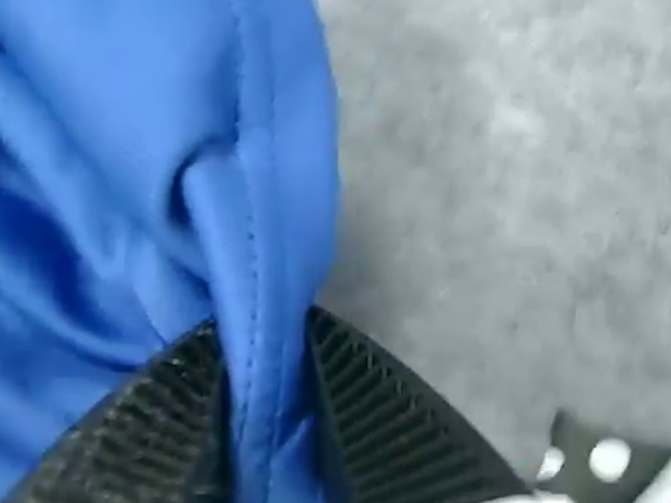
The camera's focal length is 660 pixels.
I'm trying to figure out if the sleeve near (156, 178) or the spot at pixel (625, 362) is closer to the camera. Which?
the sleeve near (156, 178)
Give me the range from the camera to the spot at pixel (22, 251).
147 mm
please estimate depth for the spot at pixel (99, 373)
149 mm
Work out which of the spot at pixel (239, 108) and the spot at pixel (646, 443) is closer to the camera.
the spot at pixel (239, 108)
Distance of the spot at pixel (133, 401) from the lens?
100 mm
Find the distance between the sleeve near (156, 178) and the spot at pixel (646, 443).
157 mm
